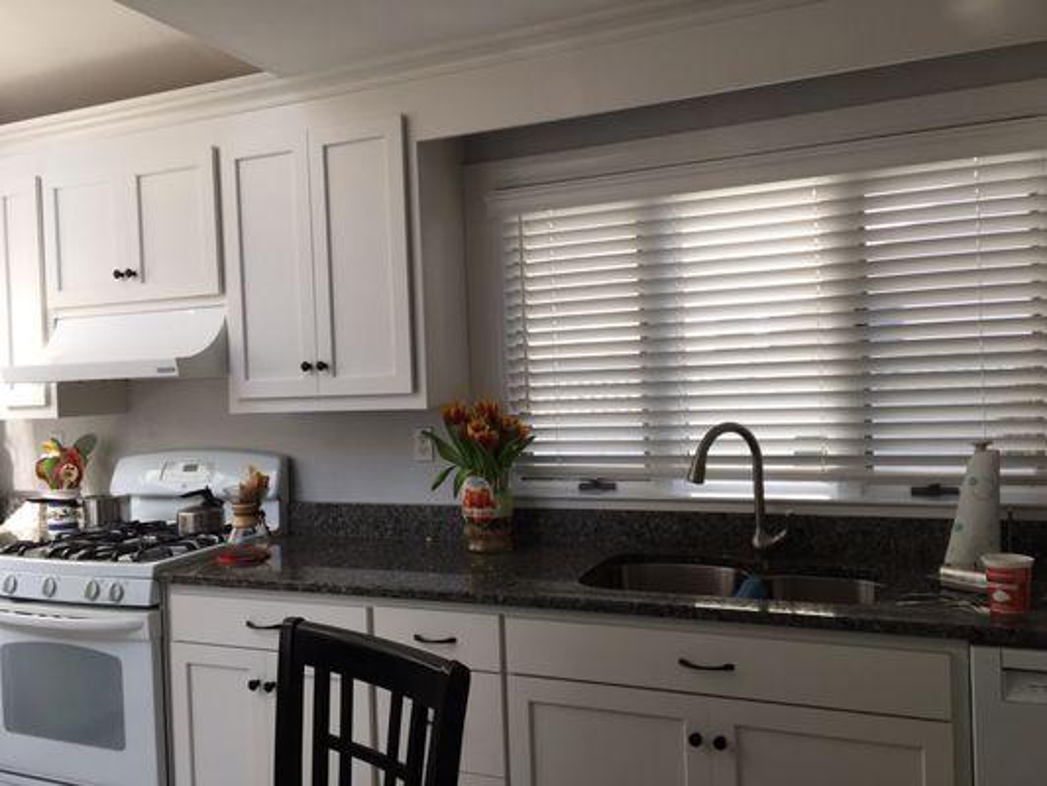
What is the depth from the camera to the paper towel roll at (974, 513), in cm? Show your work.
Edges: (989, 441), (960, 569)
Physical size across the view ~ 28.2 cm
Size in the image = sqrt((989 - 960)**2 + (569 - 441)**2) = 131 px
Focal length ~ 900 px
Distance = focal length * physical size / size in the image = 900 * 28.2 / 131 = 193.7 cm
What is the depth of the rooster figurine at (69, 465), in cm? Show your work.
Edges: (34, 462), (88, 462)
Physical size across the view ~ 19.2 cm
Size in the image = 88 - 34 = 54 px
Distance = focal length * physical size / size in the image = 900 * 19.2 / 54 = 320.0 cm
